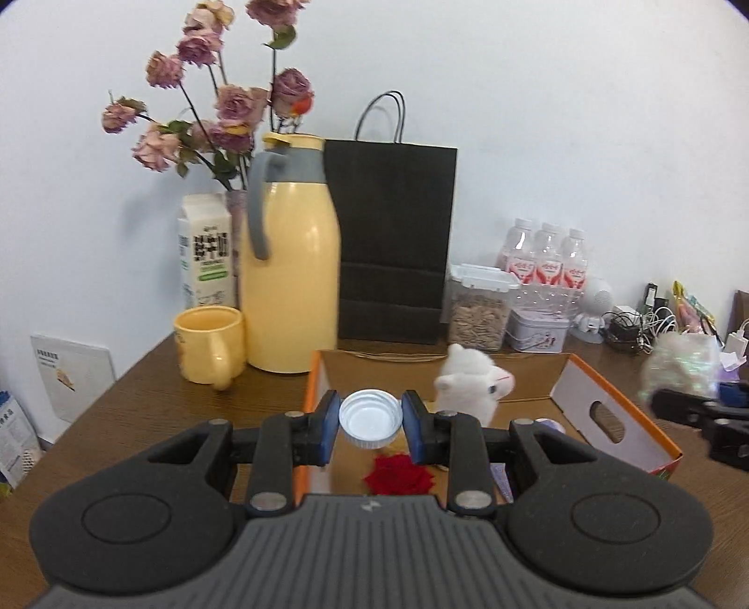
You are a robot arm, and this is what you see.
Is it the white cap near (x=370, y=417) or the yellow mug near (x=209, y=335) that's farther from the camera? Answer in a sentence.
In terms of distance to the camera, between the white cap near (x=370, y=417) and the yellow mug near (x=209, y=335) the larger belongs to the yellow mug.
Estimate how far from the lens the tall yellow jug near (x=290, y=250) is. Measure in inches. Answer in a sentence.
Looking through the camera, the tall yellow jug near (x=290, y=250) is about 16.0 in away.
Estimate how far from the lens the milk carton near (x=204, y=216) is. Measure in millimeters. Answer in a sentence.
Along the camera's viewing axis, the milk carton near (x=204, y=216) is 471 mm out.
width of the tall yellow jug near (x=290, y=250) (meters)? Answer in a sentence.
The tall yellow jug near (x=290, y=250) measures 0.130 m across.
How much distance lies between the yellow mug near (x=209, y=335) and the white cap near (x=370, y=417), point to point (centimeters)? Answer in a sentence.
The Euclidean distance from the yellow mug near (x=209, y=335) to the white cap near (x=370, y=417) measures 31.7 cm.
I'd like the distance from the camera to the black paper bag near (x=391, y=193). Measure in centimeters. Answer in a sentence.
The range from the camera to the black paper bag near (x=391, y=193) is 52.6 cm.
